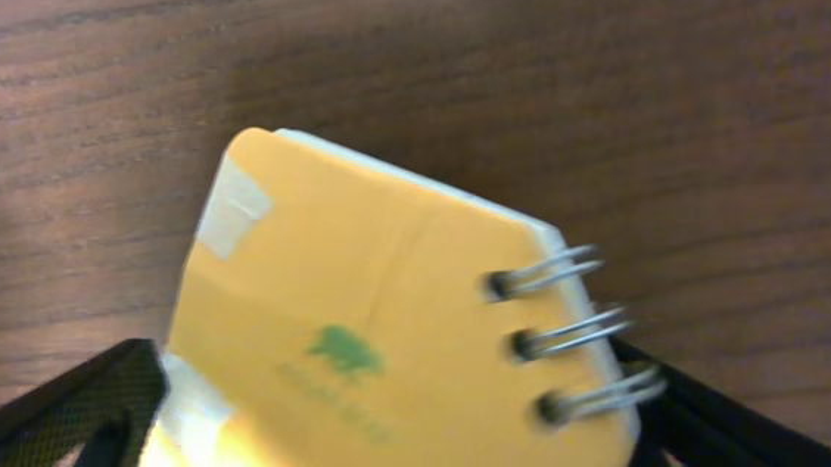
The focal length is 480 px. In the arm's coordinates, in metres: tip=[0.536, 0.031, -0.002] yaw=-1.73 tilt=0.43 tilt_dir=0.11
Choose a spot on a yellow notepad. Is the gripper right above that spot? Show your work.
Yellow notepad: at (342, 332)
Going straight down, the gripper lands at: (364, 375)
Gap right in the picture ~ -0.001 m
Gap up in the picture ~ 0.014 m
Picture right, in the arm's axes = (cos(yaw), sin(yaw)) = (cos(-1.73), sin(-1.73)) = (-0.159, -0.987)
Picture up, in the arm's axes = (-sin(yaw), cos(yaw)) = (0.987, -0.159)
Move = gap right * picture right + gap up * picture up = -0.001 * (-0.159, -0.987) + 0.014 * (0.987, -0.159) = (0.014, -0.001) m
Goal = tip + move = (0.536, 0.031) + (0.014, -0.001) = (0.550, 0.030) m
Length of the move = sqrt(0.014**2 + (-0.001)**2) = 0.014 m
Lined up (within 0.02 m)? 0.014 < 0.02, so yes
